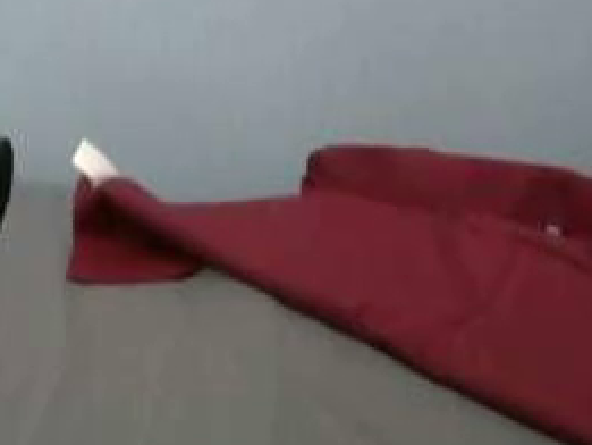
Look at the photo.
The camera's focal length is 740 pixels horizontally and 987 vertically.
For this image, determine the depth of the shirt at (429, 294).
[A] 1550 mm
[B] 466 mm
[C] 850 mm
B
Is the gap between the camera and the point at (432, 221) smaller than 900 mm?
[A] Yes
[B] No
A
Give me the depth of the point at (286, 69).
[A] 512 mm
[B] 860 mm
A
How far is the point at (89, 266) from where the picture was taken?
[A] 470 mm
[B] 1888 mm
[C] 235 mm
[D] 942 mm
A
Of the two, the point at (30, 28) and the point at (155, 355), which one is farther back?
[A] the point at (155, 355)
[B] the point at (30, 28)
B
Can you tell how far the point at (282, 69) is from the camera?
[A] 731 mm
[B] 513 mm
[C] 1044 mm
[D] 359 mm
B
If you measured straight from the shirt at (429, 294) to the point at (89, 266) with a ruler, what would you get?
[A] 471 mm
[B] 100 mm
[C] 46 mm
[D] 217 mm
D
